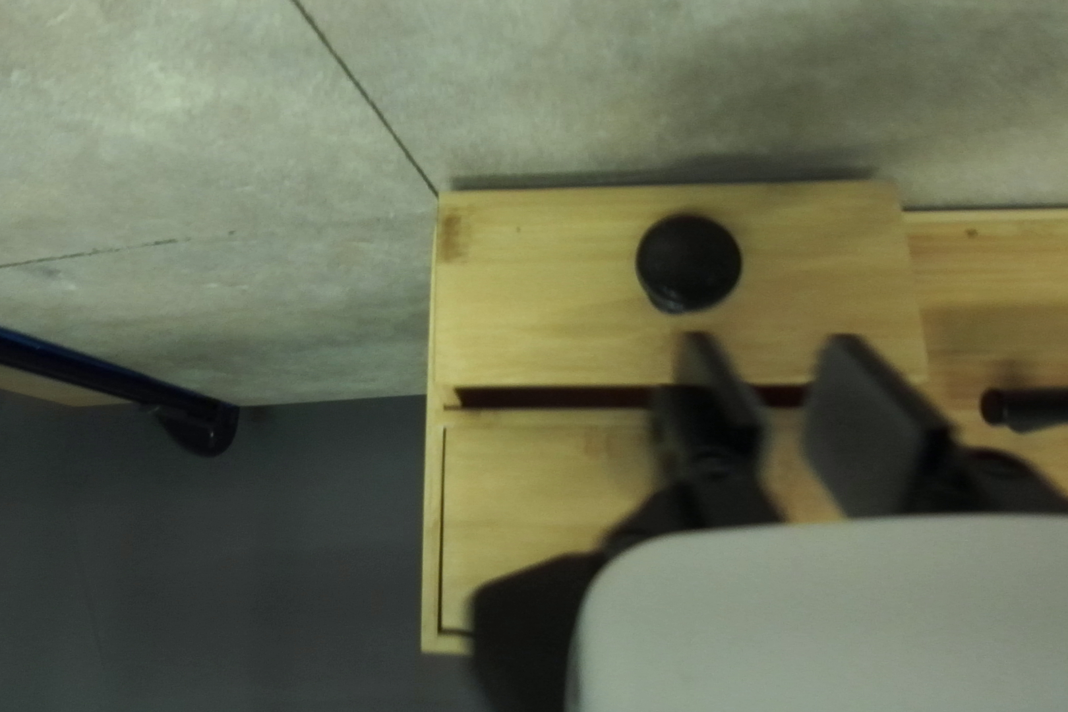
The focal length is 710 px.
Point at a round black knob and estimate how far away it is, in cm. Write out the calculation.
Pixel: (688, 261)
Edge pixels: (638, 274), (739, 249)
Apparent size = √((739 − 638)² + (274 − 249)²) = 104 px
Real size ≈ 3.3 cm
Depth = focal length × real size / apparent size = 710 × 3.3 / 104 = 22.5 cm
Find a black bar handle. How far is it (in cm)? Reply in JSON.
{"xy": [1063, 407], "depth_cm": 22.6}
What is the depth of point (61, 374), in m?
0.46
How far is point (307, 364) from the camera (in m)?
0.50
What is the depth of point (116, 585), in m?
0.66
